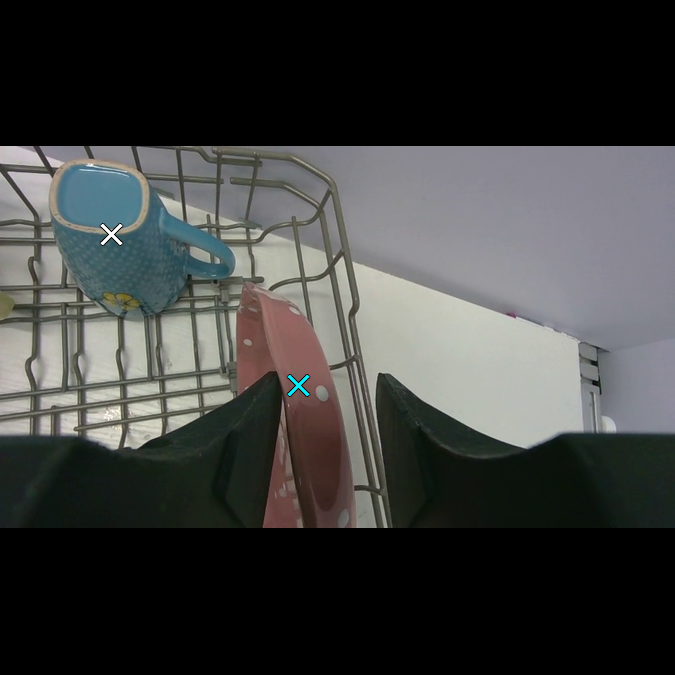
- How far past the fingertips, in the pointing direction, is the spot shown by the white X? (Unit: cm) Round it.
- 9 cm
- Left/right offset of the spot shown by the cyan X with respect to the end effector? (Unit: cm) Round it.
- 1 cm to the left
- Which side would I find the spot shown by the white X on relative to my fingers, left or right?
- Left
